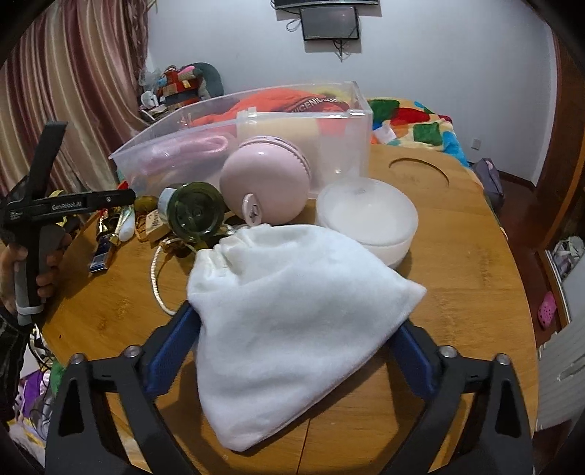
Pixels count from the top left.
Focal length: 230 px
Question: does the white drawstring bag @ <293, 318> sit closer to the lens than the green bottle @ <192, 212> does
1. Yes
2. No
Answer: 1

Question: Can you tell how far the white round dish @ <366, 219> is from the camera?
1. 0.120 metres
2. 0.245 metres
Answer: 1

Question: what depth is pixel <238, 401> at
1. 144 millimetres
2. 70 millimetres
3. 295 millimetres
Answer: 2

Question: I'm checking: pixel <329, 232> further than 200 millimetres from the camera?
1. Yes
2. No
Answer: 2

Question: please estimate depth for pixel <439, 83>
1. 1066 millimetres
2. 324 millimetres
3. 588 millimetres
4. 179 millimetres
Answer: 1

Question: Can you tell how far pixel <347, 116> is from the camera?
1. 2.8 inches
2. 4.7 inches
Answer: 2

